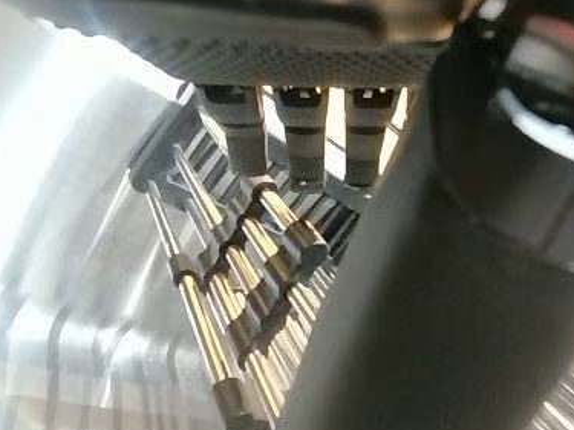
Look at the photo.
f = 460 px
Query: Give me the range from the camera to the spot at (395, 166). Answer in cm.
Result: Approx. 5.9 cm
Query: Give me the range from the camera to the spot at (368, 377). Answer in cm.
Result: Approx. 6.5 cm
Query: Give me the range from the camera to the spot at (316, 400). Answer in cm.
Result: Approx. 7.4 cm
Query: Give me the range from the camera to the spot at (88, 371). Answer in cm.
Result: Approx. 36.7 cm
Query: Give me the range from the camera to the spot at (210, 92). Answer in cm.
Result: Approx. 11.2 cm
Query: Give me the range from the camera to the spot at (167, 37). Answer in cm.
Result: Approx. 6.8 cm
